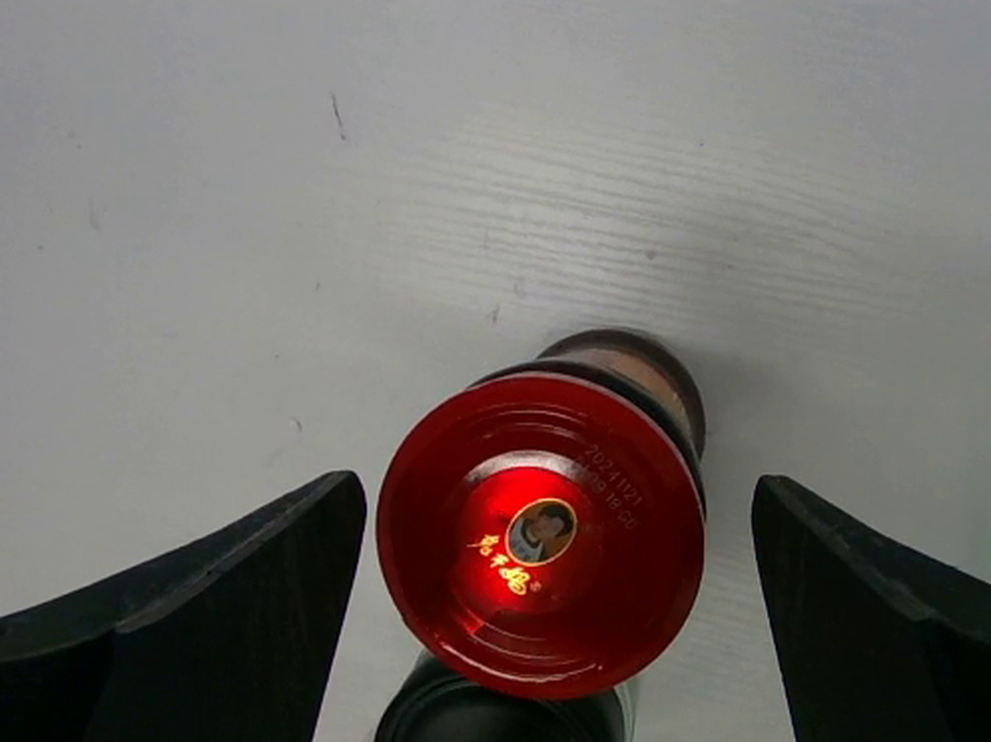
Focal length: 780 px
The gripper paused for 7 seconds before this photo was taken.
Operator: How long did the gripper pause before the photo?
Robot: It paused for 7 seconds.
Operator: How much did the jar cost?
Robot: The photo doesn't show the price, so I can't tell.
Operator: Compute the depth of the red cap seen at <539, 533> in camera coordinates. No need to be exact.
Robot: Somewhere near 15 centimetres.
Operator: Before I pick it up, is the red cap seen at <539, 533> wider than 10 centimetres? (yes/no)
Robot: no
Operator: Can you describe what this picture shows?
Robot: A jar with a shiny red lid is seen from above on a pale surface, with a dark round object partly in view below it and black gripper fingers on either side.
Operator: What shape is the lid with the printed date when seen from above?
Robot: Round, like a circle
